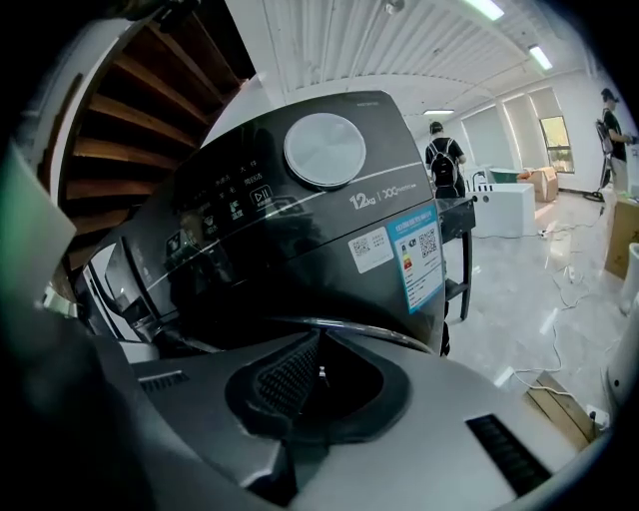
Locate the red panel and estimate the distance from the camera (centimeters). Not in frame
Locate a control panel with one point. [230, 205]
